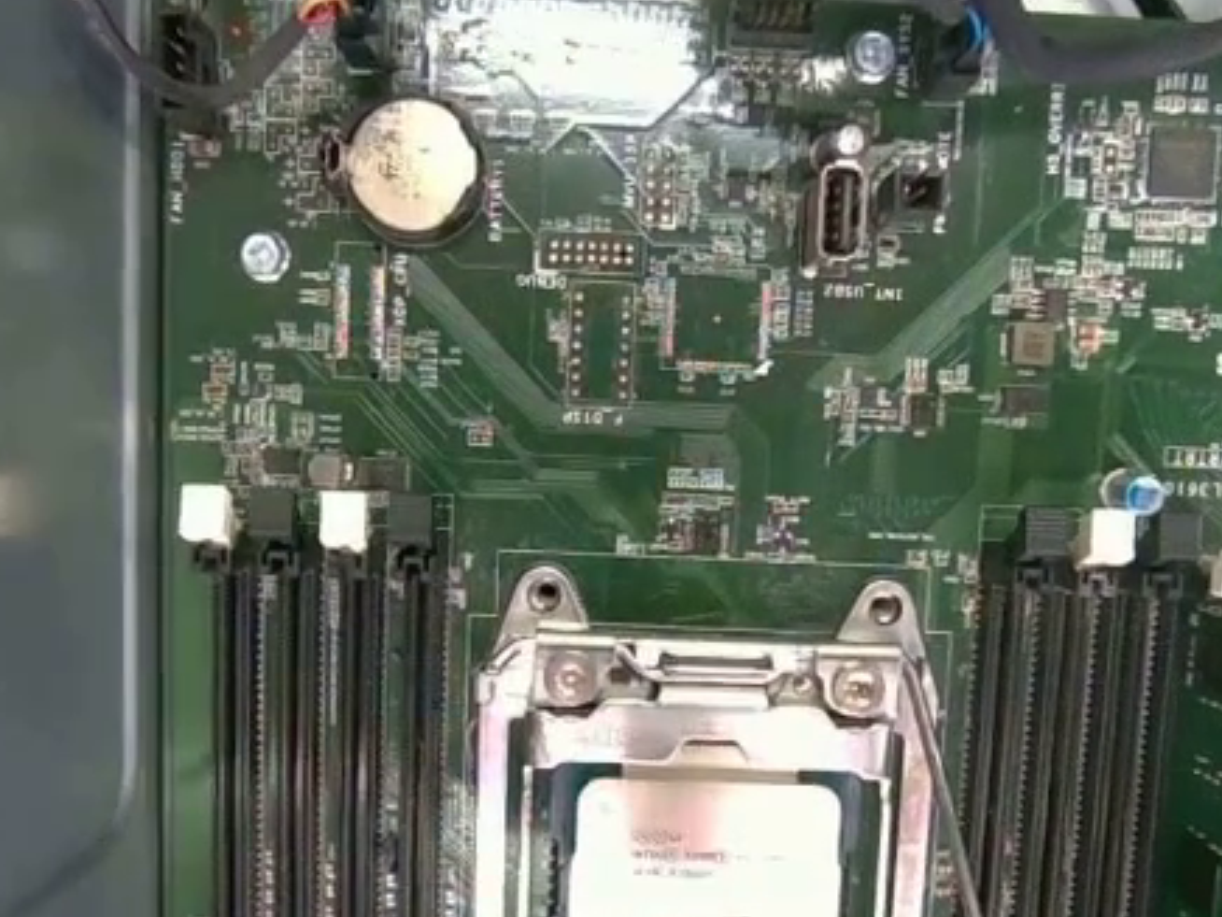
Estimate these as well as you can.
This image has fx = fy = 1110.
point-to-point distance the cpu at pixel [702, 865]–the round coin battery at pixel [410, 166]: 12 centimetres
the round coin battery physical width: 2 centimetres
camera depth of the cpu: 18 centimetres
